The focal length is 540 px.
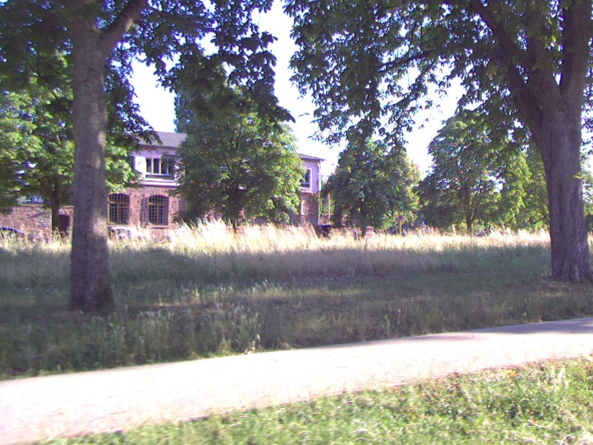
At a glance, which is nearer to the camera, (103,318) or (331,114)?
(103,318)

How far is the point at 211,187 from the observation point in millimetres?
32186

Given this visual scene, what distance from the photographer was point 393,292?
9409 millimetres

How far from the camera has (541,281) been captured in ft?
35.8

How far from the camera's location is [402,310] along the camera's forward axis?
8053 millimetres

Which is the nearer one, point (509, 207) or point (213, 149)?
point (213, 149)

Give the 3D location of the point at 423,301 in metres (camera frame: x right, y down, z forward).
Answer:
(2.08, 1.25, 8.62)

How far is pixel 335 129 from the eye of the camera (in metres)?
16.5

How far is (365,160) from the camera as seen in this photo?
123 ft

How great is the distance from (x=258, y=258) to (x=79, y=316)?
6.58 meters

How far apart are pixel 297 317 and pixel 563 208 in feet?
24.5

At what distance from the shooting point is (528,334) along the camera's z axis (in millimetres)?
7043

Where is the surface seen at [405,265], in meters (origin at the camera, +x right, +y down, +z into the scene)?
(3.04, 1.15, 14.74)

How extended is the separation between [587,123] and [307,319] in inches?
505

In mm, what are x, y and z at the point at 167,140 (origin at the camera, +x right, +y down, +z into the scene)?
(-10717, -6580, 46289)

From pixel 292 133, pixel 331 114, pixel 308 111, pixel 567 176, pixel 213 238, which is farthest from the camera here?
pixel 292 133

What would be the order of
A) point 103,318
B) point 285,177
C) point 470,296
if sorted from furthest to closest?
1. point 285,177
2. point 470,296
3. point 103,318

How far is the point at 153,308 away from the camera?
769cm

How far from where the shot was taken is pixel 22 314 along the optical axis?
7.23 m

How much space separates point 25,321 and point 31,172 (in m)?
25.2

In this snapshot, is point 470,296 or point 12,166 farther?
point 12,166

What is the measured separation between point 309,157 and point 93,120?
145 feet

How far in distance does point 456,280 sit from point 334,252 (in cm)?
452
